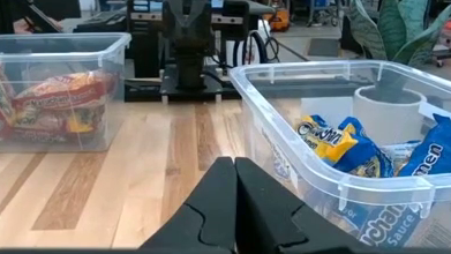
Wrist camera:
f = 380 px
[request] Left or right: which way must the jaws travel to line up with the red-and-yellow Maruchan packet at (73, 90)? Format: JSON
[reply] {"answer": "left"}
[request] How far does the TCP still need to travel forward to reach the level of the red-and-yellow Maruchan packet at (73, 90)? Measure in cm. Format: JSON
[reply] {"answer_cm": 38.9}
